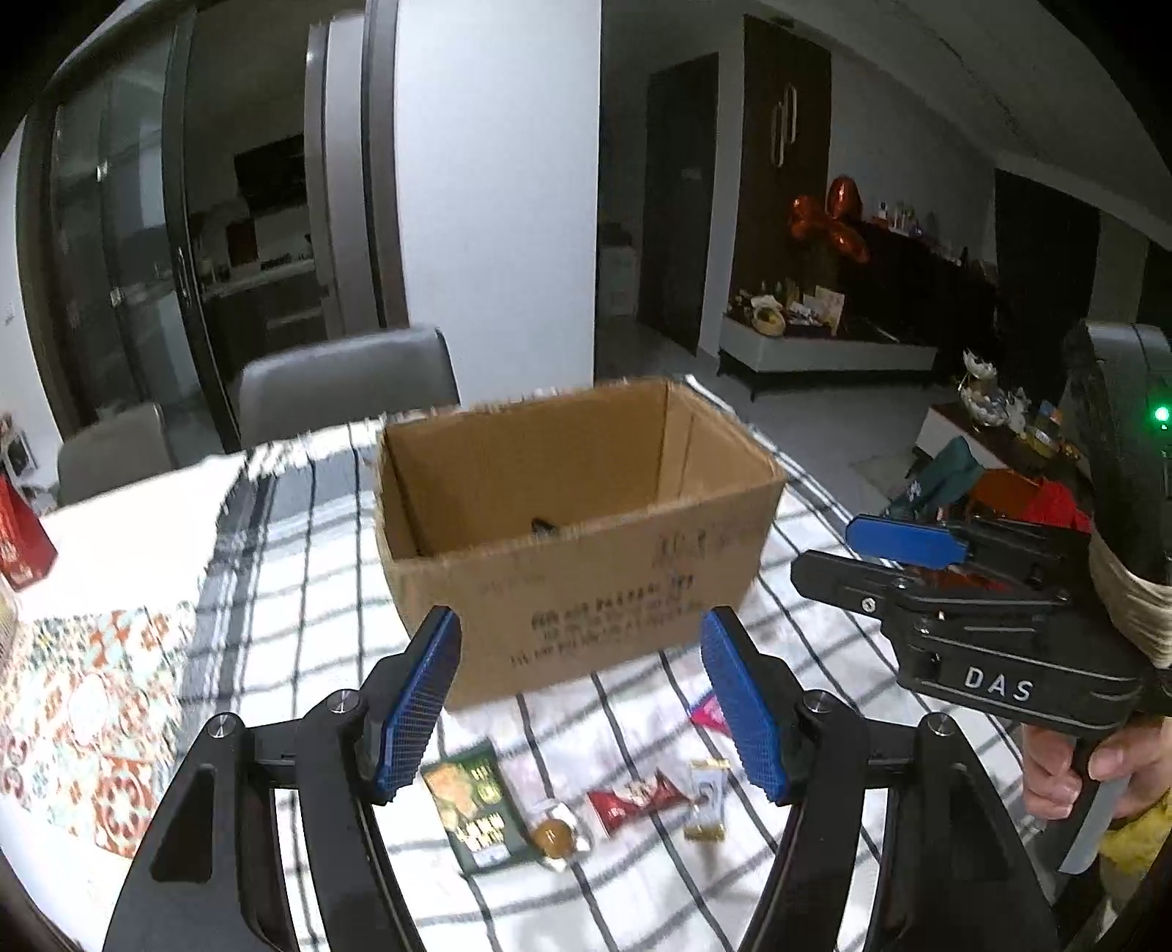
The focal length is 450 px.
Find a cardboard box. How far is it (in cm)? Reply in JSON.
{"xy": [665, 526], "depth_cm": 23.1}
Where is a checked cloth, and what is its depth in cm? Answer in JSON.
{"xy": [294, 613], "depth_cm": 33.9}
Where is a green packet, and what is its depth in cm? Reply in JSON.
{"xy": [477, 811], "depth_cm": 21.8}
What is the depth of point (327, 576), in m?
0.378
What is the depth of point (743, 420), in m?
2.129
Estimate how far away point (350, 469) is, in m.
0.517
